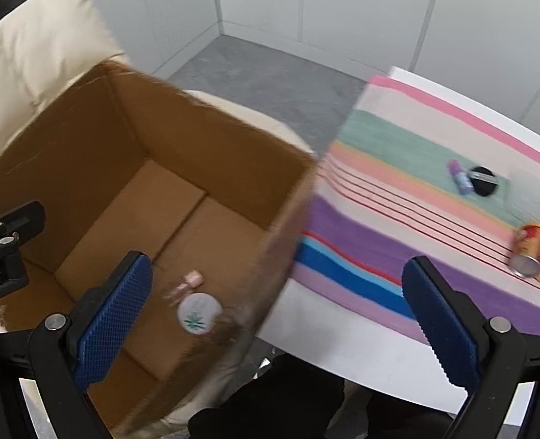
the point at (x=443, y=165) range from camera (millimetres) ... 440
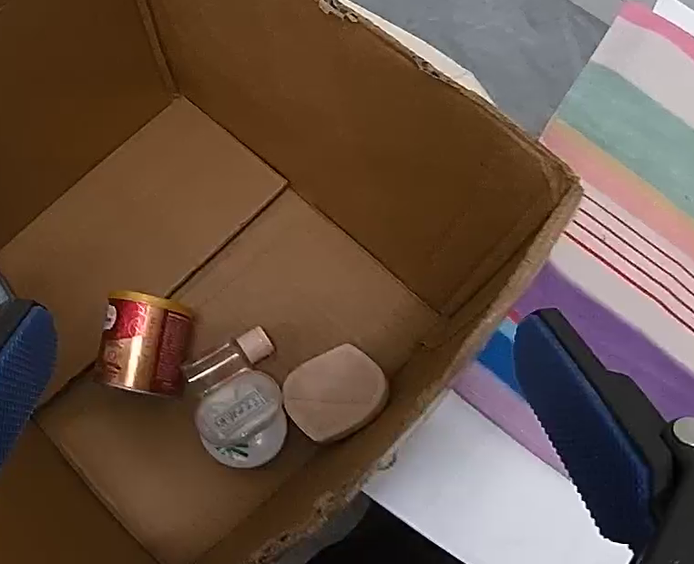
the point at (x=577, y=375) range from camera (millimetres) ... 93
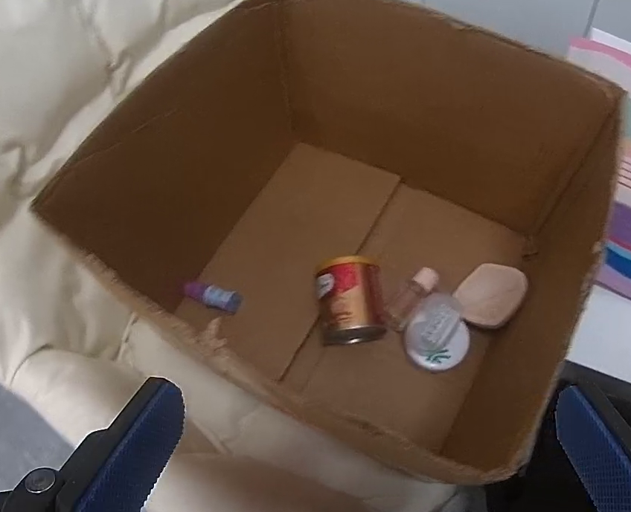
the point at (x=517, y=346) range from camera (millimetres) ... 287
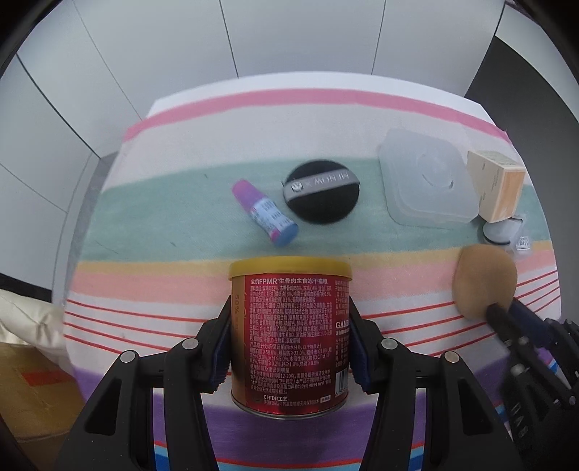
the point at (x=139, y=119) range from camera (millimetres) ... 697
